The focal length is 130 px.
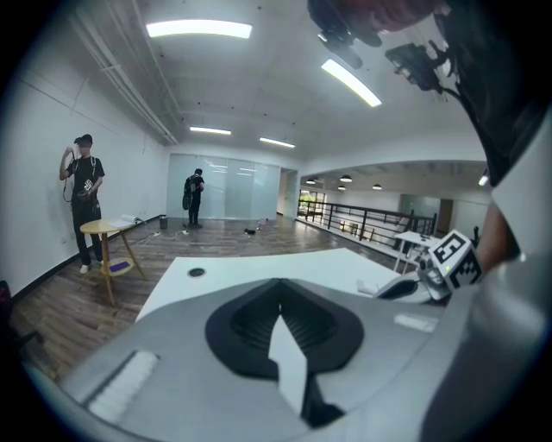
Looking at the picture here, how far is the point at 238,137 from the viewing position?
4.216 m

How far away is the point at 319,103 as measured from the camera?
2.626 metres

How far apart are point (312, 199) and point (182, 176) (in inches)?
198.63

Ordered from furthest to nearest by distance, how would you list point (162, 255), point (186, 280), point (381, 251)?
point (381, 251) > point (162, 255) > point (186, 280)

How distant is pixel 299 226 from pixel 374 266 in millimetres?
4107

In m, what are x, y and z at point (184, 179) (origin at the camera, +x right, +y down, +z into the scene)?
(-3.187, -1.355, 3.803)

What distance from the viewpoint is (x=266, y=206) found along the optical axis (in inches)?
201.68

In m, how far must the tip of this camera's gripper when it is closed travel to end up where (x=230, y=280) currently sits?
0.326

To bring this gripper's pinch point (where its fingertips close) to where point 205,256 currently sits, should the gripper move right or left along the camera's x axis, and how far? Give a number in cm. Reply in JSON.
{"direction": "left", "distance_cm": 112.5}

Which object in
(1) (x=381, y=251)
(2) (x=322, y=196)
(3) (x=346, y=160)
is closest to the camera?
(1) (x=381, y=251)

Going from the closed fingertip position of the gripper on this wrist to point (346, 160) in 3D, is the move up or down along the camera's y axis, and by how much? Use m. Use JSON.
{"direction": "up", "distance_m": 1.757}

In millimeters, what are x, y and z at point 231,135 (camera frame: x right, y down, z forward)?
(-1665, -2985, 4107)

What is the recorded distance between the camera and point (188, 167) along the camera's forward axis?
12.438 ft

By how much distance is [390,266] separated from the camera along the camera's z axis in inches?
76.82

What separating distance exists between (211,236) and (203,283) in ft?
8.931

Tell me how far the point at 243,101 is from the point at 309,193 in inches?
160.38

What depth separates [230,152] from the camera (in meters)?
4.228

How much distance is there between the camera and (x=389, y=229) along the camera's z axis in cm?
299.3

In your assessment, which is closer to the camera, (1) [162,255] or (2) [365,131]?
(1) [162,255]

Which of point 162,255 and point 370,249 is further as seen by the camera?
point 370,249

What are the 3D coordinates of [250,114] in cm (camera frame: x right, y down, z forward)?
(-83.2, -318.2, 332.2)

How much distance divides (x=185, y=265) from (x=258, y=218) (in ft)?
15.454

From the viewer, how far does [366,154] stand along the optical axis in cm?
274.7

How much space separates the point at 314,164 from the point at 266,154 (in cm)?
188.8

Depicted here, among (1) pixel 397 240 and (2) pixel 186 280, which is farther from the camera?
(1) pixel 397 240

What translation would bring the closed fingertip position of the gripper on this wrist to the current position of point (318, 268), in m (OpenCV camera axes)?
(0.159, 0.149, 0.396)

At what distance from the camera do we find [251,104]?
288.9 centimetres
